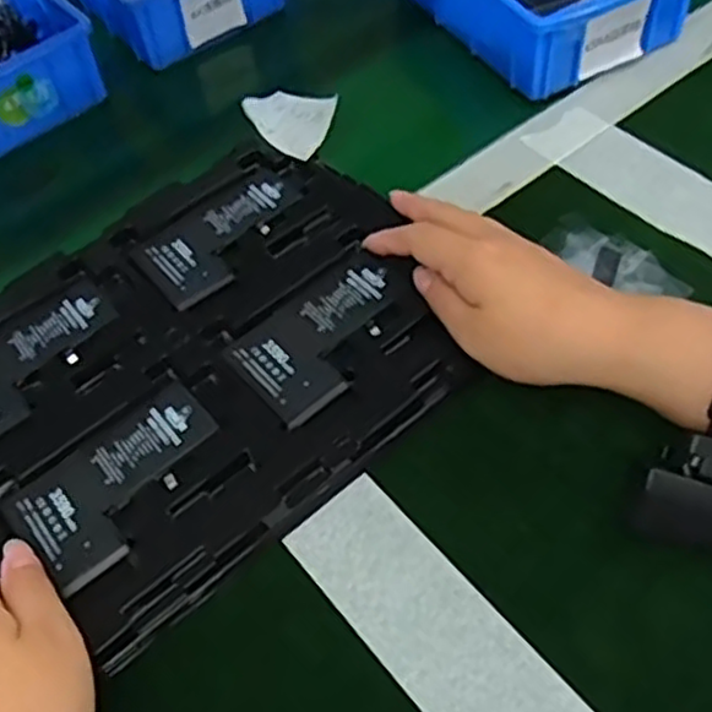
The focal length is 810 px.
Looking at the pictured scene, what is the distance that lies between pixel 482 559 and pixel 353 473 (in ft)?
0.222

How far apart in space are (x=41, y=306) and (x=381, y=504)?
0.222 metres

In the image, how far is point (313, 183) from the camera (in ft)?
1.580

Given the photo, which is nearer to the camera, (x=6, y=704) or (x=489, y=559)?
(x=6, y=704)

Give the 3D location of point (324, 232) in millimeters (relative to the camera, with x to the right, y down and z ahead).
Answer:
(-18, -70, 459)

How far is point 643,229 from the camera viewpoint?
0.463 metres

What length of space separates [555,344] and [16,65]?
1.314ft

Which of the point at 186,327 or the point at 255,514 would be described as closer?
the point at 255,514

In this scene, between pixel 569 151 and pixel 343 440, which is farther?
pixel 569 151

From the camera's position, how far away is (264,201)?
48.1 cm

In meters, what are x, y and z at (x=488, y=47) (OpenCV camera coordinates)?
(0.089, -0.209, 0.548)

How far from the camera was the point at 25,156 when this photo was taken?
582 millimetres

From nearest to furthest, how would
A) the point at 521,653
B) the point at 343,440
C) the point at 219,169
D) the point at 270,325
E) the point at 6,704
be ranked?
1. the point at 6,704
2. the point at 521,653
3. the point at 343,440
4. the point at 270,325
5. the point at 219,169

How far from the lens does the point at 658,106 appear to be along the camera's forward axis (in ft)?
1.680

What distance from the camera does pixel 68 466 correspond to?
38.4 cm

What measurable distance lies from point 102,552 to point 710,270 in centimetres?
34.3

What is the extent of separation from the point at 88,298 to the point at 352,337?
0.153 m

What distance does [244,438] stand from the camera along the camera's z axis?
1.253ft

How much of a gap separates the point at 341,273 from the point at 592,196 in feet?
0.522

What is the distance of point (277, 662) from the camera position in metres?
0.331

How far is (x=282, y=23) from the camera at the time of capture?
2.092 feet

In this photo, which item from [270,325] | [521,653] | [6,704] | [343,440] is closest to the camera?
[6,704]

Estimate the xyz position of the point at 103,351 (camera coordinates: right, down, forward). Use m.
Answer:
(-0.133, -0.003, 0.422)
